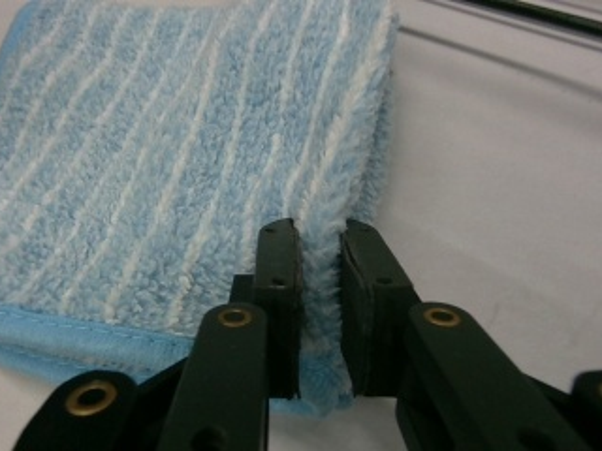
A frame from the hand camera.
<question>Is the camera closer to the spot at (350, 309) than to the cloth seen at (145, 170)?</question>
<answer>yes</answer>
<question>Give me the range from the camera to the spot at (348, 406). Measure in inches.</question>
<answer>3.5 inches</answer>
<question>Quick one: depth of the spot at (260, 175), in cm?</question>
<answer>12.5 centimetres</answer>
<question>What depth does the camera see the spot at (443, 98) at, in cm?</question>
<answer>14.8 centimetres</answer>
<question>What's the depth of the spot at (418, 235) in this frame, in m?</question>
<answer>0.126 metres</answer>
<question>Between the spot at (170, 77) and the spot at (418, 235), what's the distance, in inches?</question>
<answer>4.5 inches</answer>
